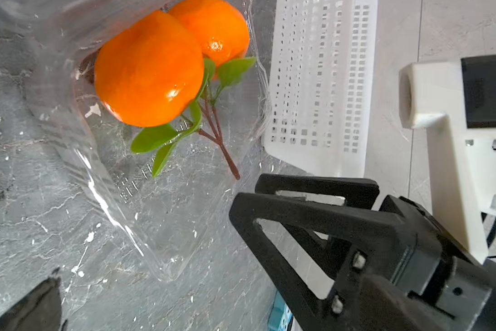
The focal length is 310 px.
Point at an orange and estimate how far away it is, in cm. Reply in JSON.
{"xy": [149, 68], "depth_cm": 15.0}
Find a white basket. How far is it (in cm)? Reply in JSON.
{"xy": [315, 134], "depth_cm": 33.5}
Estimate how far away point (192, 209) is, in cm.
27.8
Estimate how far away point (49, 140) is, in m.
0.162
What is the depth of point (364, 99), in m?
0.529
